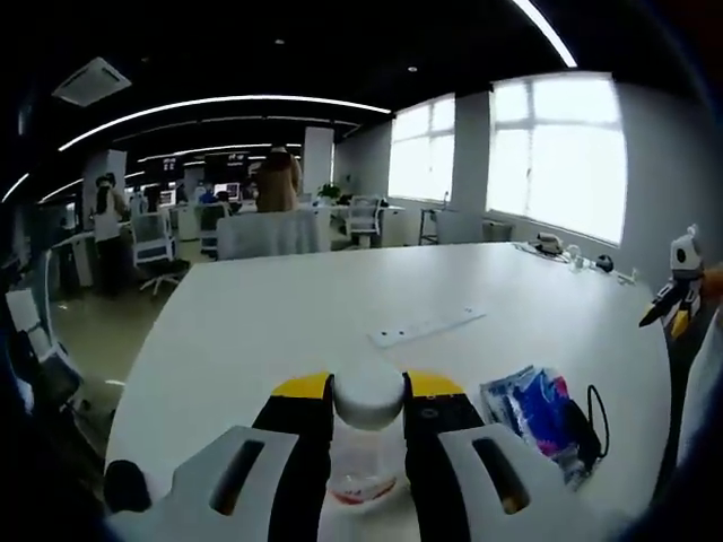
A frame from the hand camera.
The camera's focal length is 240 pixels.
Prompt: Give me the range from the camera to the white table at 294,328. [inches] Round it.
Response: Around 17 in

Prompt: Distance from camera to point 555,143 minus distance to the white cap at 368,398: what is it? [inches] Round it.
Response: Around 62 in

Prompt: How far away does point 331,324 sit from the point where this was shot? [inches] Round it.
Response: Around 18 in

